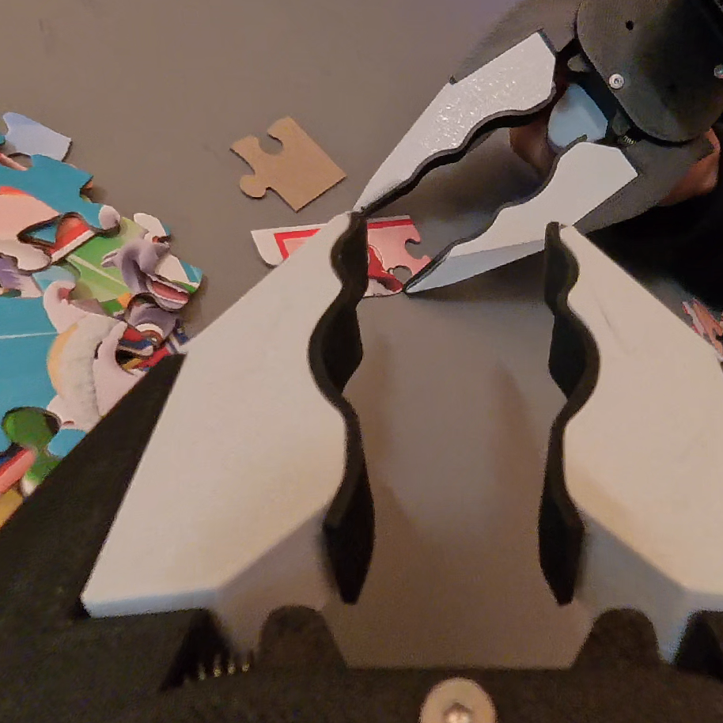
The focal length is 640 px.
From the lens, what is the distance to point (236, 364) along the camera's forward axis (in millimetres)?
97

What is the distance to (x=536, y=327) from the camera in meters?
0.295

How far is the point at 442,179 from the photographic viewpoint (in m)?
0.308

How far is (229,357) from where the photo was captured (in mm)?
98

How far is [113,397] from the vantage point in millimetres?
157

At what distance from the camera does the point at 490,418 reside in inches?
9.94

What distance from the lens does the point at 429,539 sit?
8.36 inches

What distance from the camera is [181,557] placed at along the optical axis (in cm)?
7.3
